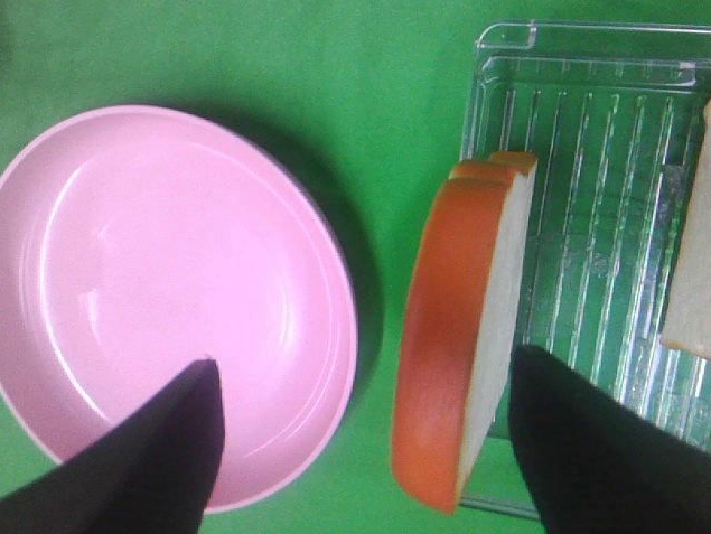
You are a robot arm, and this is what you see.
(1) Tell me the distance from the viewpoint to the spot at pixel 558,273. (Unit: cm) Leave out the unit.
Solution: 27.5
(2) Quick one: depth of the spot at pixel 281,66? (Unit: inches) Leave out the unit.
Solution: 11.2
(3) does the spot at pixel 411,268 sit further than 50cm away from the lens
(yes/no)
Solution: no
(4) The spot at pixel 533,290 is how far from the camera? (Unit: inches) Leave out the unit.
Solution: 11.0
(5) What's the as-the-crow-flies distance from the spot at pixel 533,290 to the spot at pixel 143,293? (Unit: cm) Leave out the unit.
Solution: 21.1
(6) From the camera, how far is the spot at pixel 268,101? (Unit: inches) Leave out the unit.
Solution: 11.4
